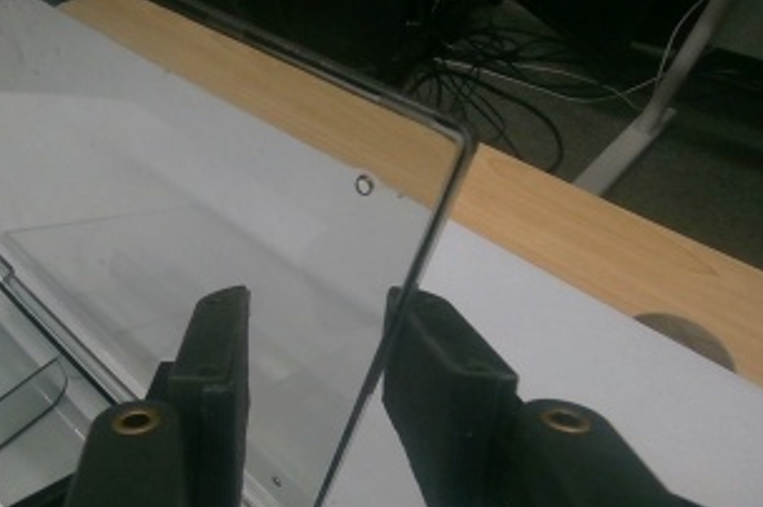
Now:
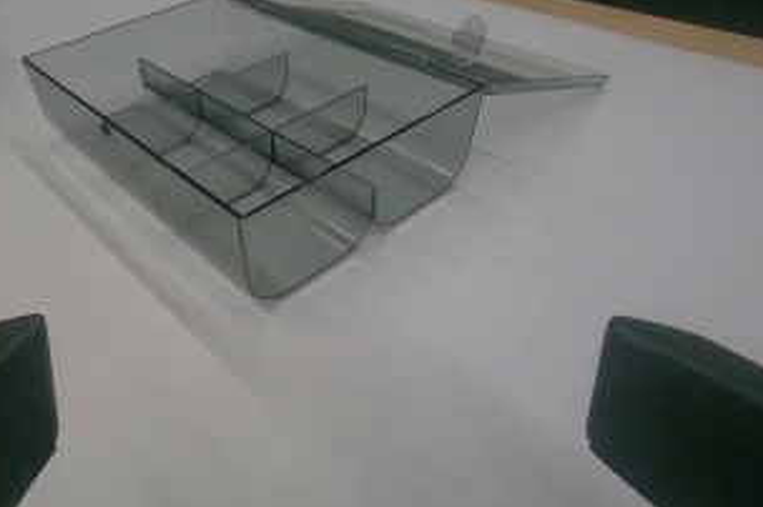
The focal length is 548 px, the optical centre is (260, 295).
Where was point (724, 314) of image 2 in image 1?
out of view
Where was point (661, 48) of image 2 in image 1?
[545, 277]
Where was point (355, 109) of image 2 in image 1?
hidden
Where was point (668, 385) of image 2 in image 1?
on the gripper
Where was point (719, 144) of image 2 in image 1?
hidden
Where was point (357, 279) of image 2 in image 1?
out of view
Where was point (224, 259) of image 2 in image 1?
out of view
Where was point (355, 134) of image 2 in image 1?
hidden
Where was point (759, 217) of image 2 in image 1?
out of view
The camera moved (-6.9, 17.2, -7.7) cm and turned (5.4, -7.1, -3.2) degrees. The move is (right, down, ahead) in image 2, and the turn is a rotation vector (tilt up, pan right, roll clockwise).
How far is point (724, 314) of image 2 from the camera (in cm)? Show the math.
In image 1: out of view, so can't triangulate
Depth ≈ 18.3 cm
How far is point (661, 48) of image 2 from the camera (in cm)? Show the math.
In image 1: (545, 277)
Lens distortion: small
Without the rotation = (545, 277) rotated by (-5.4, 7.1, 3.2) degrees = (638, 349)
Disparity in y = 349 − 48 = 301 px
Pixels from centre = 349 − 295 = 54 px
Depth = (focal length × move down − pixels from centre × move ahead) / disparity = (548 × 17.2 − 54 × (-7.7)) / 301 = (9425.6 − (-415.8)) / 301 = 9841.4 / 301 = 32.7 cm
